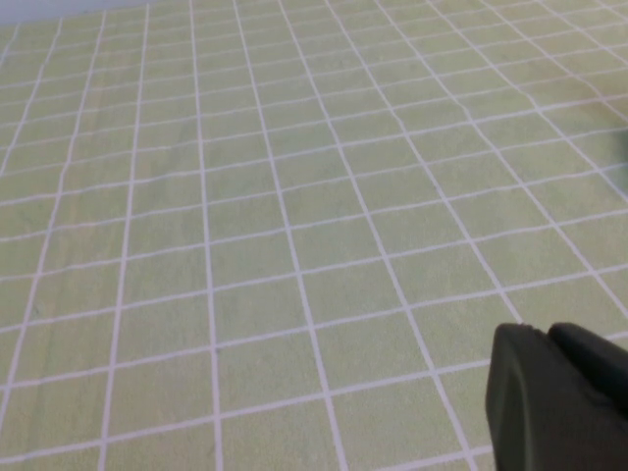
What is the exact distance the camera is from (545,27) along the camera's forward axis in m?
0.56

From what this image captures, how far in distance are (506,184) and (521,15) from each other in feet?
0.98

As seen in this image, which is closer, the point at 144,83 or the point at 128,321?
the point at 128,321

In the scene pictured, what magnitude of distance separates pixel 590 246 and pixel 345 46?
1.117ft

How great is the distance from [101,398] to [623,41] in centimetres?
51.0

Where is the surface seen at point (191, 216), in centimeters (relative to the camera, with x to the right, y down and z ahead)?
(-7.8, -1.8, 39.0)

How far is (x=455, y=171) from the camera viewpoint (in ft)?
1.30

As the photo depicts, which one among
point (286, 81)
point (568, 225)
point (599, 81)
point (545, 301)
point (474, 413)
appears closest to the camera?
point (474, 413)

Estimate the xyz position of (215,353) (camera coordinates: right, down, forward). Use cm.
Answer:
(-4.8, 5.5, 29.7)

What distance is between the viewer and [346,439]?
0.830ft

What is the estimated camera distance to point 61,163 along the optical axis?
0.46 m

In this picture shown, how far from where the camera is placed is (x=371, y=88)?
0.51 meters

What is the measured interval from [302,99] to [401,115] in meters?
0.09

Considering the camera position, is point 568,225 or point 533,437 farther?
point 568,225

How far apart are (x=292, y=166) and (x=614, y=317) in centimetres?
22.8

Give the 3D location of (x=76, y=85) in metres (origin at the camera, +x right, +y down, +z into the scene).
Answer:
(-0.224, -0.151, 0.572)

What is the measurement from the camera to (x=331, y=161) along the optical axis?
0.42 metres

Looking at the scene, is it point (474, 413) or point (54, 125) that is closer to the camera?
point (474, 413)

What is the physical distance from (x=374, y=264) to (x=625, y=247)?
0.444 feet

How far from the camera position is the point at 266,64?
0.57 metres

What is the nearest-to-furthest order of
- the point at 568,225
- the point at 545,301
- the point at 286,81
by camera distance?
the point at 545,301, the point at 568,225, the point at 286,81

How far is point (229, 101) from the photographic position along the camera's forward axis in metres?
0.52

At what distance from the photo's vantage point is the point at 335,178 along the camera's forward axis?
0.41m
